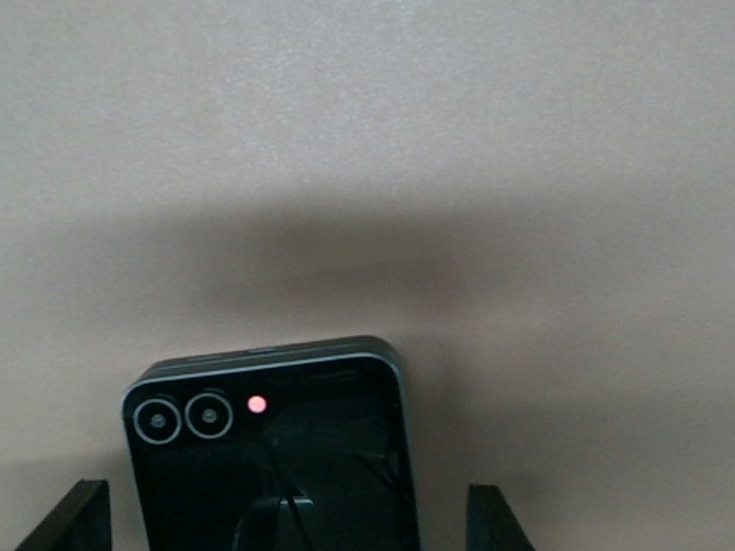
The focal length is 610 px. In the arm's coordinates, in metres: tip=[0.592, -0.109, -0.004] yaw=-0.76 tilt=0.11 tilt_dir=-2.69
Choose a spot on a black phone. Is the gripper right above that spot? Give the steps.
Black phone: at (277, 489)
Spot straight below the gripper: (290, 497)
Error right in the picture ≈ -0.002 m
Error up in the picture ≈ 0.011 m
Picture right, in the arm's axes = (cos(yaw), sin(yaw)) = (cos(-0.76), sin(-0.76)) = (0.725, -0.689)
Picture up, in the arm's axes = (-sin(yaw), cos(yaw)) = (0.689, 0.725)
Move = error right × picture right + error up × picture up = -0.002 × (0.725, -0.689) + 0.011 × (0.689, 0.725) = (0.006, 0.009) m
Target = tip + move = (0.592, -0.109) + (0.006, 0.009) = (0.598, -0.100) m
Length of the move = √(0.006² + 0.009²) = 0.011 m
Lined up (within 0.02 m)? 0.011 < 0.02, so yes
